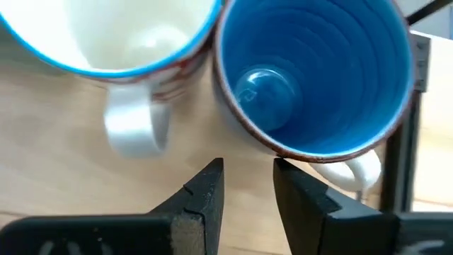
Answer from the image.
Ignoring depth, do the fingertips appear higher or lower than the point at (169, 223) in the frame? Higher.
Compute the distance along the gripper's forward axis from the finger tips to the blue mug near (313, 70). About 6.1 centimetres.
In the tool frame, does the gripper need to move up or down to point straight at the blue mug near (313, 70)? Up.
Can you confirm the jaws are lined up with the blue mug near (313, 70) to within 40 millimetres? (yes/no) no
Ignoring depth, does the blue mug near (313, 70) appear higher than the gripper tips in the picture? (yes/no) Yes.
